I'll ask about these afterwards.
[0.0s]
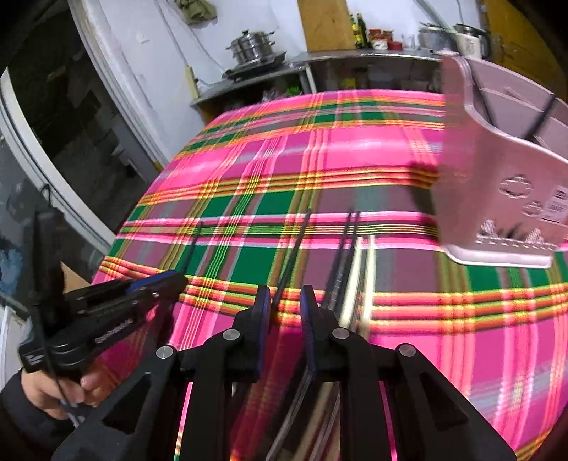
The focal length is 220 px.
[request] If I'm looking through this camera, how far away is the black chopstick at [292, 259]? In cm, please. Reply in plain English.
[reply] 18.4 centimeters or so.
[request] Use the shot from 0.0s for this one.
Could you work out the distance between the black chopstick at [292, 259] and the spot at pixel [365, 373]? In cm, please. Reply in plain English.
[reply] Straight line: 13.2 centimeters.
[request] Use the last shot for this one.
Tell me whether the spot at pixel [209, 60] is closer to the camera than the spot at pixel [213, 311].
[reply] No.
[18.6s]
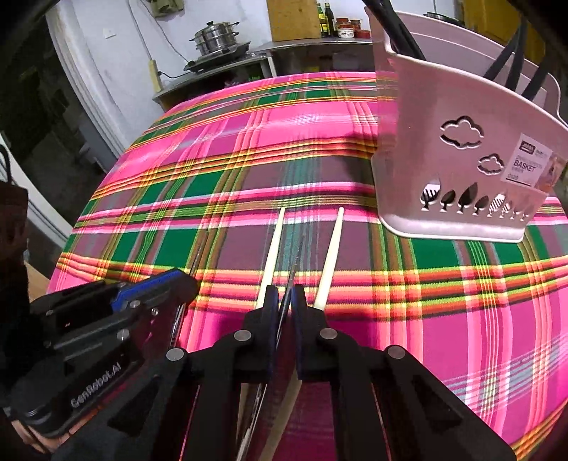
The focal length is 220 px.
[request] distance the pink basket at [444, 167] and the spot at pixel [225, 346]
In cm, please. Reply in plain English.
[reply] That's roughly 13.0 centimeters.
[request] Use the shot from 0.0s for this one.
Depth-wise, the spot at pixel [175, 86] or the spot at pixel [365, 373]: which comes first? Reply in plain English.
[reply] I'd say the spot at pixel [365, 373].
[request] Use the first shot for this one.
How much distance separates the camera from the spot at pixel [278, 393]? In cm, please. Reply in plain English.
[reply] Around 12.1 centimeters.
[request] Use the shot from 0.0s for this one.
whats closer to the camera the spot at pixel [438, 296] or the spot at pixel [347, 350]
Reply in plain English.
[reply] The spot at pixel [347, 350], by the look of it.
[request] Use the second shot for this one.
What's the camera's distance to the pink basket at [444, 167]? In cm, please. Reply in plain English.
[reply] Approximately 8.6 centimeters.
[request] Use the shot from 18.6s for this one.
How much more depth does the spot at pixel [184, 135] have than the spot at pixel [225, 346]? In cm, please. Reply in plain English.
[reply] Roughly 23.4 centimeters.
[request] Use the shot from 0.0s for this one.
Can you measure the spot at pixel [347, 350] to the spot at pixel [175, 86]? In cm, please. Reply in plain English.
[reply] roughly 144.3 centimeters
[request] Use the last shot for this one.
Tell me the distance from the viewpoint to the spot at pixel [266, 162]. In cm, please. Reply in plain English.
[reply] It's roughly 20.5 centimeters from the lens.
